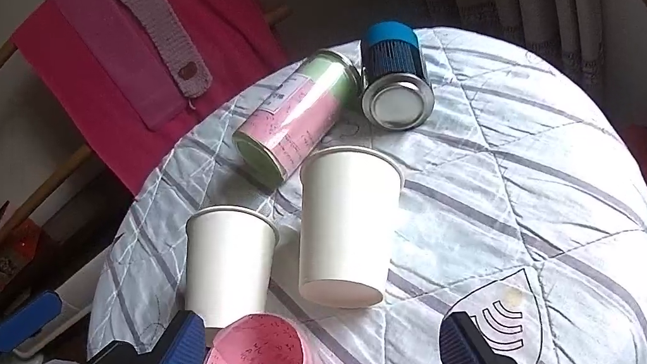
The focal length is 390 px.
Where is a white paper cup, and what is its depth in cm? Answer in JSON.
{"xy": [350, 185], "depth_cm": 23.6}
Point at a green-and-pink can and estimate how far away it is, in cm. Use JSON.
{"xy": [283, 130], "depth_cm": 34.0}
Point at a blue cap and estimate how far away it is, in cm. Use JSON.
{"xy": [389, 30], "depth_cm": 35.3}
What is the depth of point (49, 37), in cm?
86.0
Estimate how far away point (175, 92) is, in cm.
108.0
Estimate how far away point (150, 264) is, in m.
0.383
